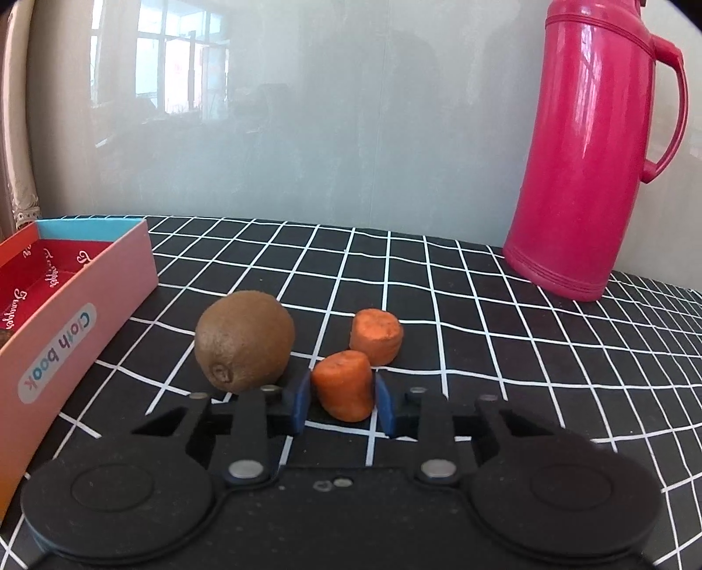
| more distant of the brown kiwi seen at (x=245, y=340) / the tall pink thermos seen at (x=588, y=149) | the tall pink thermos |
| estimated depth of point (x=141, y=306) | 8.8 in |
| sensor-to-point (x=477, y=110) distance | 12.4 in |
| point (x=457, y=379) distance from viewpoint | 7.4 in |
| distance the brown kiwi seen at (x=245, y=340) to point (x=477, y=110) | 14.0 in |
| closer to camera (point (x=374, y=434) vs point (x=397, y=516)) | point (x=397, y=516) |
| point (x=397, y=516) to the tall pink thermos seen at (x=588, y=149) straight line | 13.1 in |
